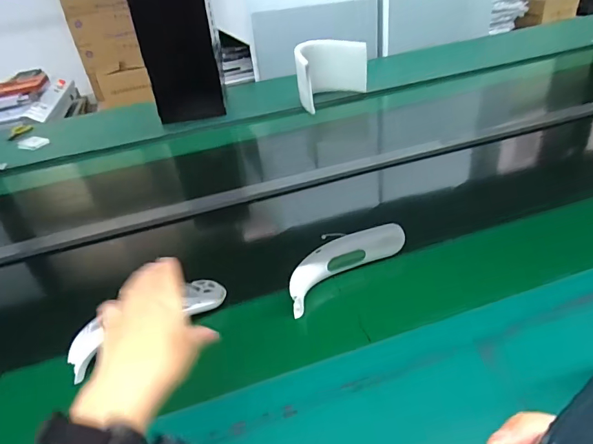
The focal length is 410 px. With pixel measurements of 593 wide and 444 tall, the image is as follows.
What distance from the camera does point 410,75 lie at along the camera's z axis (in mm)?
1640

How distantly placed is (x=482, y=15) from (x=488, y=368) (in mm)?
1607

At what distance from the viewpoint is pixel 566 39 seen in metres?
1.602

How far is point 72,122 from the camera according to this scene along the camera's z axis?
1320 millimetres

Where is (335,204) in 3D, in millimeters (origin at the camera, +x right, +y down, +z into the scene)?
(175, -80, 1825)

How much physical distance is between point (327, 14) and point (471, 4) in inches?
23.73

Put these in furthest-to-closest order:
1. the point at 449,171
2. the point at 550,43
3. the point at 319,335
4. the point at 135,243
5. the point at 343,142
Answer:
the point at 449,171 > the point at 550,43 > the point at 135,243 > the point at 343,142 > the point at 319,335

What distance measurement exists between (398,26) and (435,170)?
0.776 m

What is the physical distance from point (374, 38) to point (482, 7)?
46.8 cm

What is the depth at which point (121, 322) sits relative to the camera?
1.038 ft

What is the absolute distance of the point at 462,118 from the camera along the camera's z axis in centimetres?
184.4

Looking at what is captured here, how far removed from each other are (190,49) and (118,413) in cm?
102.0

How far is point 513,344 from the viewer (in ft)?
1.373

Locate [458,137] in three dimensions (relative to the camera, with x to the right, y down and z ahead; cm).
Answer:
(75.1, -39.0, 188.2)

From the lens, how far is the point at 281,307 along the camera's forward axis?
0.564 m

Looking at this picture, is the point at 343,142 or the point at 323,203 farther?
the point at 323,203

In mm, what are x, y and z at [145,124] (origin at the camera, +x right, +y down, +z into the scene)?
(-457, -296, 1230)

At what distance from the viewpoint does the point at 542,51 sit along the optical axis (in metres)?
1.675

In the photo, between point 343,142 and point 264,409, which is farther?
point 343,142

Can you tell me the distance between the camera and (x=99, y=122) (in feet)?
4.272

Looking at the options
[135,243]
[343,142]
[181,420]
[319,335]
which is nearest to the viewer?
[181,420]

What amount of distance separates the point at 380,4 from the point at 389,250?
3.856ft

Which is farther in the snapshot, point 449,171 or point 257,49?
point 449,171
